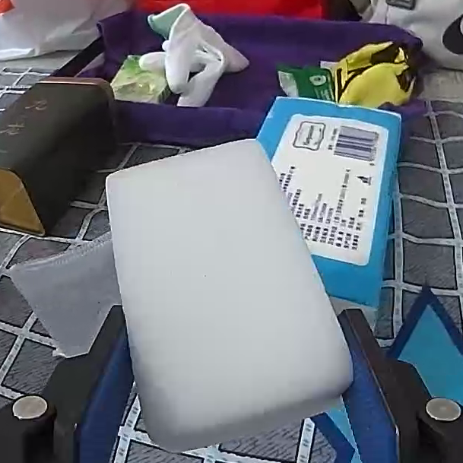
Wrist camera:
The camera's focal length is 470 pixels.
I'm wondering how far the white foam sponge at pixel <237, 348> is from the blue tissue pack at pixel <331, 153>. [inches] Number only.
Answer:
7.4
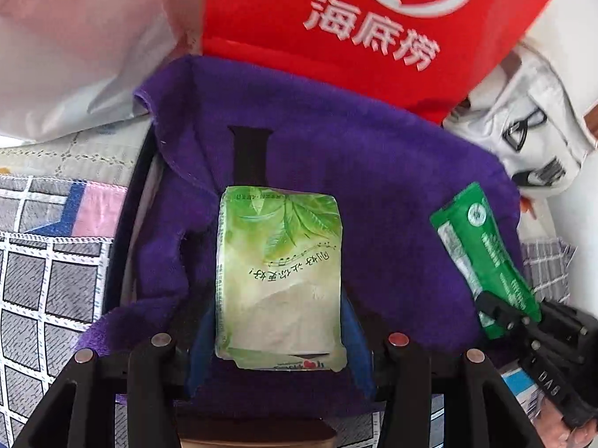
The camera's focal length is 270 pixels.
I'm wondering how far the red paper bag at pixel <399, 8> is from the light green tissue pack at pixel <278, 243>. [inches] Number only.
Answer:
6.4
